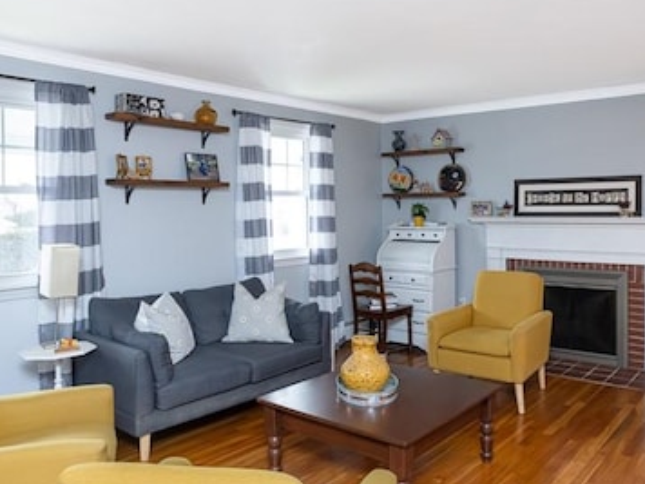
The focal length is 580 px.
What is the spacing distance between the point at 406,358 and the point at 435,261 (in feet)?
3.19

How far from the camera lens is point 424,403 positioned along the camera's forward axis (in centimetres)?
301

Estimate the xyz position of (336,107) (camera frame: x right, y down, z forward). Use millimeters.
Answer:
(149, -1363, 5840)

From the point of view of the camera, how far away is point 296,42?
3590mm

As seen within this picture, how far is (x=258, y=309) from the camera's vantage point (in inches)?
173

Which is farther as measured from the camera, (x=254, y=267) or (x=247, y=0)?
(x=254, y=267)

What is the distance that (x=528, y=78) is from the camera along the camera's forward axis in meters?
4.54

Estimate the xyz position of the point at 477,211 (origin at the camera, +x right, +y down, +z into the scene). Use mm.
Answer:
(1579, -315, 5765)

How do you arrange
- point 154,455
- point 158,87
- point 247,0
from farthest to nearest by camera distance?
1. point 158,87
2. point 154,455
3. point 247,0

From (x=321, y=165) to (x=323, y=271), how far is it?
102 cm

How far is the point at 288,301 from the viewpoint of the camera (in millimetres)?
4593

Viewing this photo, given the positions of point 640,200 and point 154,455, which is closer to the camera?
point 154,455

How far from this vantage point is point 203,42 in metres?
3.66

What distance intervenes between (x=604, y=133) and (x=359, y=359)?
11.0ft

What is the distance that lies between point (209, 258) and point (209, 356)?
116 centimetres

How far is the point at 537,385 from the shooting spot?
178 inches

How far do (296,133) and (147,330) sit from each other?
2604 millimetres

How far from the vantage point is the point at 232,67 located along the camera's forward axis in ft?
14.1

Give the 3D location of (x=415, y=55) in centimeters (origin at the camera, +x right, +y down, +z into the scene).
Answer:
(64, -127, 385)

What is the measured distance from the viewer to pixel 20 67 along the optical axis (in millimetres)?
3833

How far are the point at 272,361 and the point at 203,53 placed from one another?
6.97ft

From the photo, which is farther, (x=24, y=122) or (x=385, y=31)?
(x=24, y=122)

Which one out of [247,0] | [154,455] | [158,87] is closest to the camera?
[247,0]
